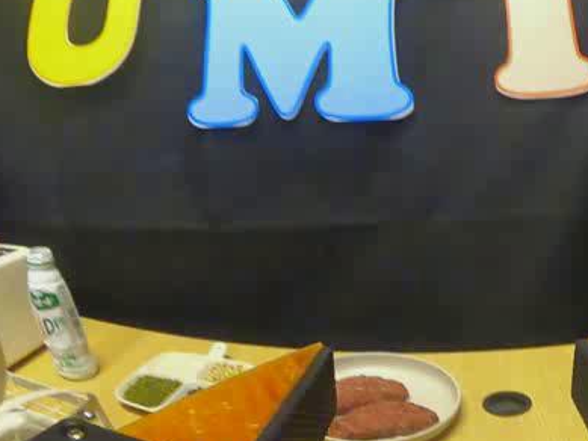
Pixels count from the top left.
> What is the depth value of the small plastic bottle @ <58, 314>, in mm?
About 570 mm.
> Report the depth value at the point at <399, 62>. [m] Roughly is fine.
Approximately 0.66 m.
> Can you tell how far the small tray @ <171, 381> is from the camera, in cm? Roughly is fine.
It's roughly 59 cm from the lens.
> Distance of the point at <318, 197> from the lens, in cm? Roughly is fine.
About 73 cm.
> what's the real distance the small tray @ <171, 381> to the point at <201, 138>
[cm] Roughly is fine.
The distance is about 40 cm.
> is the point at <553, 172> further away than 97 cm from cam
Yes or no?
No.
